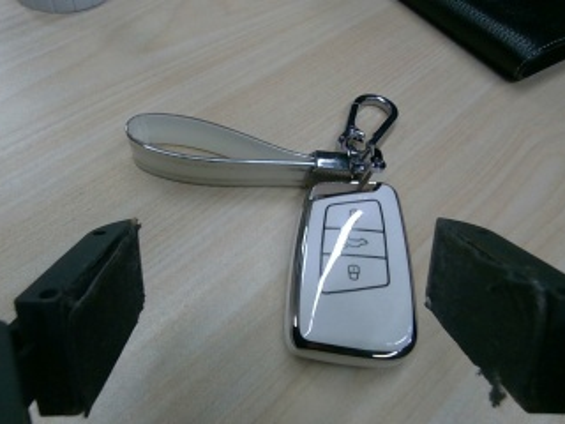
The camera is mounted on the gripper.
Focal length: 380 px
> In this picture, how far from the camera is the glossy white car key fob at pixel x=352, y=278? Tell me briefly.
Approximately 0.123 metres.
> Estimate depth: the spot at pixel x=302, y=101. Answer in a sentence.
Its depth is about 0.187 metres.
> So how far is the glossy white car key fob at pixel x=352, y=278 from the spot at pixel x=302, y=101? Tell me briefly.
Looks like 0.099 metres.
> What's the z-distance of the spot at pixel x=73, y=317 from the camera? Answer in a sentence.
The spot at pixel x=73, y=317 sits about 0.061 metres away.
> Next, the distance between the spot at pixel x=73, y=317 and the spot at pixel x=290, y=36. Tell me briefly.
approx 0.196 metres
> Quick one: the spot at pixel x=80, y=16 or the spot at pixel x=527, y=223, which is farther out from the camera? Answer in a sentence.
That would be the spot at pixel x=80, y=16.
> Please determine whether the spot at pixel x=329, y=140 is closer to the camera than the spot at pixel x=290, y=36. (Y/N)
Y
